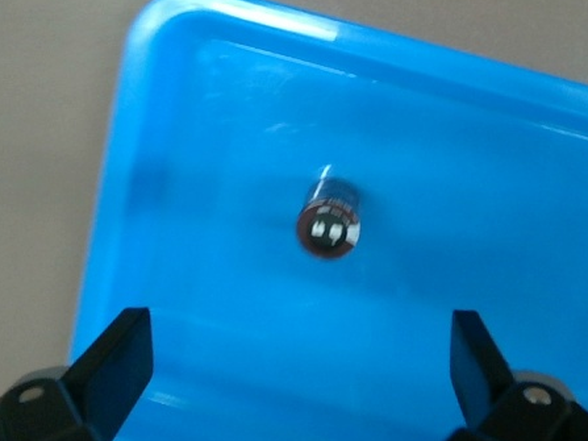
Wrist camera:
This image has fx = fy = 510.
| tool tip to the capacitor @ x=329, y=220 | 8.3 cm |
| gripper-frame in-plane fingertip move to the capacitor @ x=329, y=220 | 0.8 cm to the right, 2.0 cm up |
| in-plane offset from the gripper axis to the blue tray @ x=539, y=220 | 12.4 cm to the right, 1.1 cm up |
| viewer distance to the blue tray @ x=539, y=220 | 28.0 cm |
